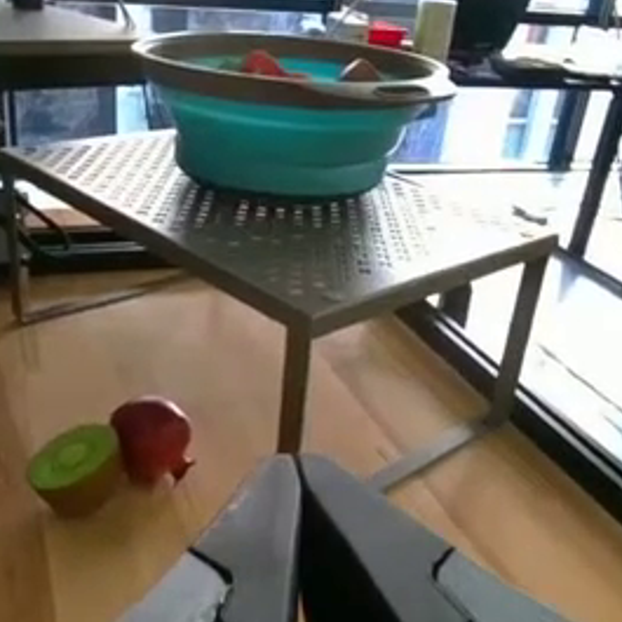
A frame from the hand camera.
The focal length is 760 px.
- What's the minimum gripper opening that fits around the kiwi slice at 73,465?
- 50 millimeters
